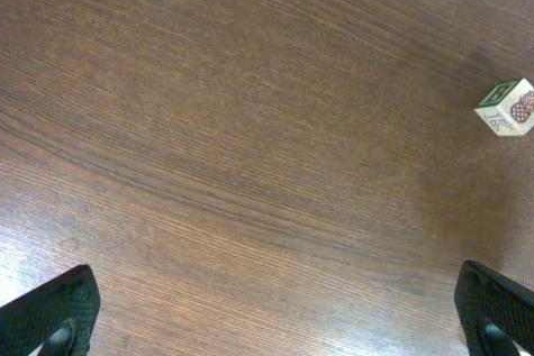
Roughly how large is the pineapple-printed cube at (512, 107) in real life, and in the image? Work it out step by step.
Physical span ≈ 3.9 cm
Edges: (494, 89), (531, 126)
Apparent span = √((531 − 494)² + (126 − 89)²) = 52 px
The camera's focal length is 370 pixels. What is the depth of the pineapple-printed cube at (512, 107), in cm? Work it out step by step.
Depth = focal length × physical span ÷ apparent span = 370 × 3.9 ÷ 52 = 27.8 cm
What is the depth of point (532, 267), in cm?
29.9
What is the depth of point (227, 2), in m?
0.276
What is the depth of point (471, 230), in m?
0.295
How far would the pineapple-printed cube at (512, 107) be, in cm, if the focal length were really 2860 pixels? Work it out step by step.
Depth = focal length × physical span ÷ apparent span = 2860 × 3.9 ÷ 52 = 214.5 cm
